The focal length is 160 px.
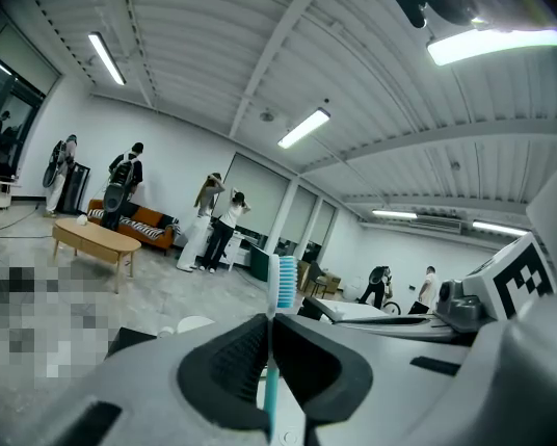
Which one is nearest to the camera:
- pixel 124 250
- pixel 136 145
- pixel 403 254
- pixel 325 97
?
pixel 124 250

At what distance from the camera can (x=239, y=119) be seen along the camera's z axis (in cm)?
258.8

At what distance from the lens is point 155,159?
2765 mm

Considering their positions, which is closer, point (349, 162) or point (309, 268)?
point (349, 162)

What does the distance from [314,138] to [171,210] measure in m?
3.170

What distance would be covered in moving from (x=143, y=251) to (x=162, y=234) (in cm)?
44.7

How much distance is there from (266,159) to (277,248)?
8.061 ft

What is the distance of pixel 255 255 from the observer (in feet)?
11.433

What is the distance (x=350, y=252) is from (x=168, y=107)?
668.0 cm

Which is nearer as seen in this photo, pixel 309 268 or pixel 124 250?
pixel 124 250

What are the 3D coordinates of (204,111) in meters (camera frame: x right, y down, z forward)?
(-1.518, -2.393, 2.779)

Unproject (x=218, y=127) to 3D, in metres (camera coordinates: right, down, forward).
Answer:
(-1.298, -2.171, 3.124)

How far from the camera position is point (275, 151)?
12.250ft

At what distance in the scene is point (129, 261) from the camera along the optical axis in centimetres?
161.7

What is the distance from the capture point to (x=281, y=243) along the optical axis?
443.7cm

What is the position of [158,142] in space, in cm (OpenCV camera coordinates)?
(-259.8, -183.9, 275.6)

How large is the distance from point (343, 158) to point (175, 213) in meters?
3.655

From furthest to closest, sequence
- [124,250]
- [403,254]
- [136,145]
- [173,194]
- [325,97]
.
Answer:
[403,254]
[173,194]
[136,145]
[325,97]
[124,250]

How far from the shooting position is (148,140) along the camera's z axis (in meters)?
2.635

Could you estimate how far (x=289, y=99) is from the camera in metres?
2.017

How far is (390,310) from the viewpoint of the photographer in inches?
137.96

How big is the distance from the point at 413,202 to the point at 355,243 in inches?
107.30
